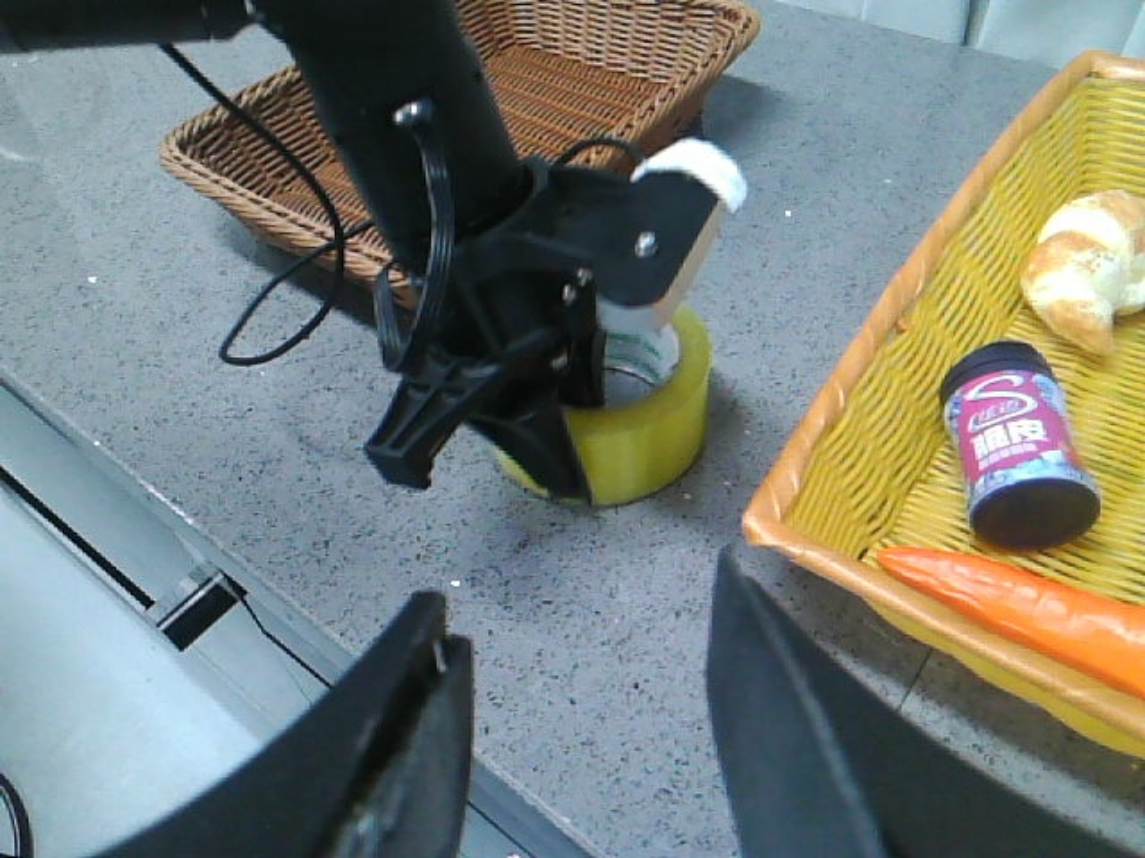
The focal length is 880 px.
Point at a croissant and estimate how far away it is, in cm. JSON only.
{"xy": [1083, 277], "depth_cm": 42.3}
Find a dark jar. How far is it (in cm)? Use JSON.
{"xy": [1031, 496], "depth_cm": 34.1}
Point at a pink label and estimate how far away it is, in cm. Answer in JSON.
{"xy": [1008, 415], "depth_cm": 36.1}
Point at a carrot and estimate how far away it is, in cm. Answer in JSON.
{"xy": [1086, 630], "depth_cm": 31.2}
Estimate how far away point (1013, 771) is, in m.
0.320
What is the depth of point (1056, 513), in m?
0.346
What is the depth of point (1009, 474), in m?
0.342
